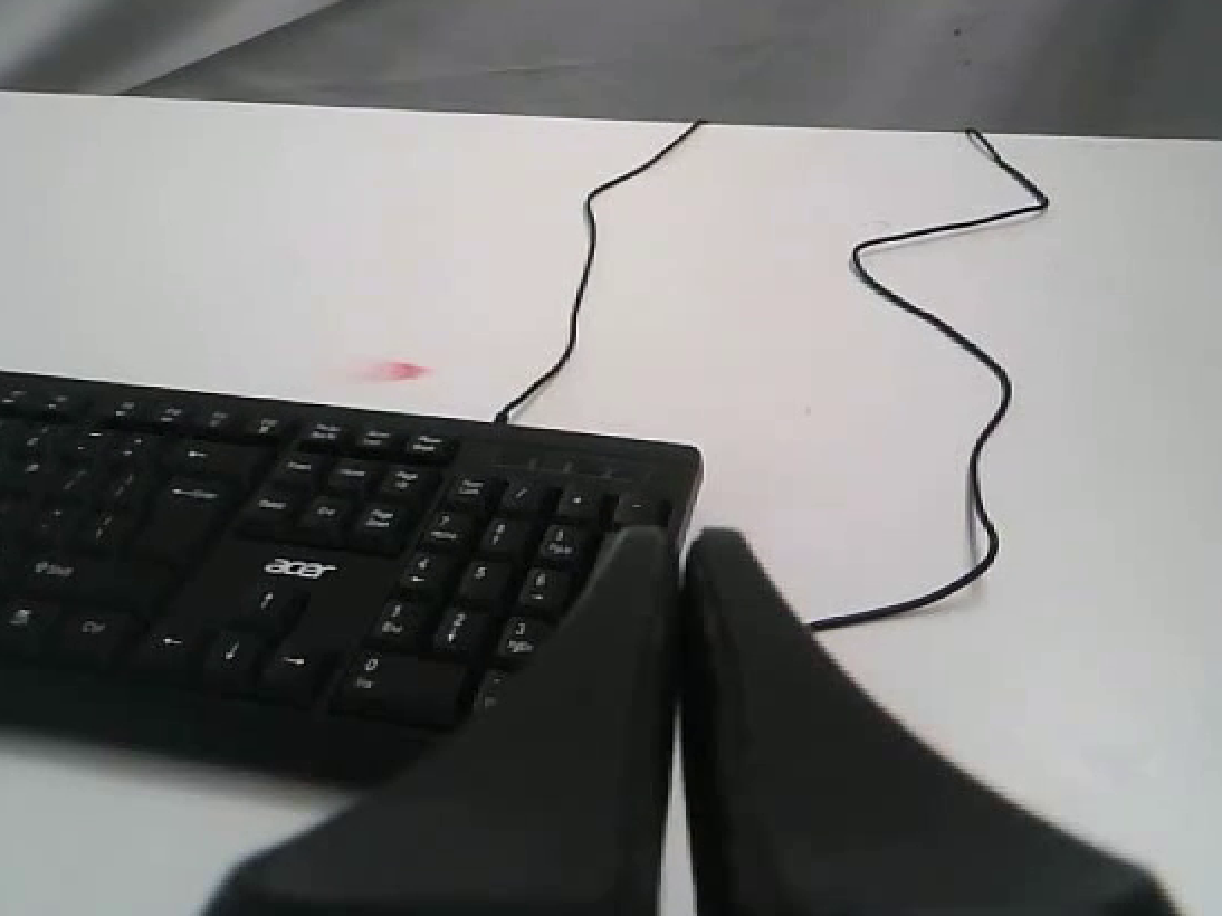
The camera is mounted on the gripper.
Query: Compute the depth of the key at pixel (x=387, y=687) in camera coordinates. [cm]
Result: 29.5 cm
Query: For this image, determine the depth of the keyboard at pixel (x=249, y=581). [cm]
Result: 32.6 cm
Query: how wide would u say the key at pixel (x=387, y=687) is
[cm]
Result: 1.7 cm
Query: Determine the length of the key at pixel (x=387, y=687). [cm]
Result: 3.3 cm
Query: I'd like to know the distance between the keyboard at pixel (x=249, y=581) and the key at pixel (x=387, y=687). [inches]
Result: 2.4 in
